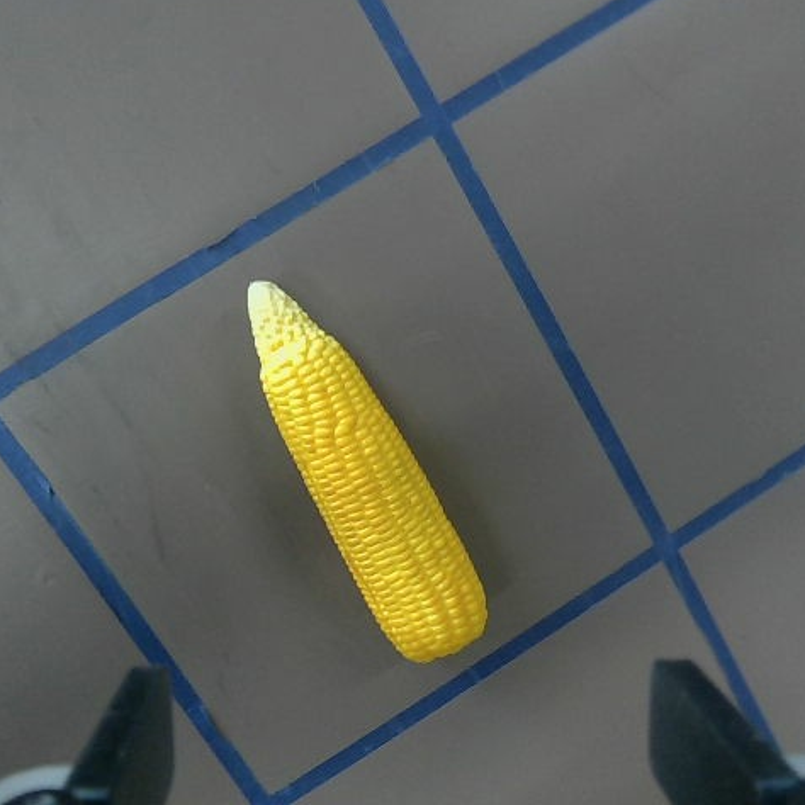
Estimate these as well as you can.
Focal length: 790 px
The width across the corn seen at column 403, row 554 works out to forty-six millimetres.
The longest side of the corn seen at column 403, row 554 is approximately one hundred eighty millimetres.
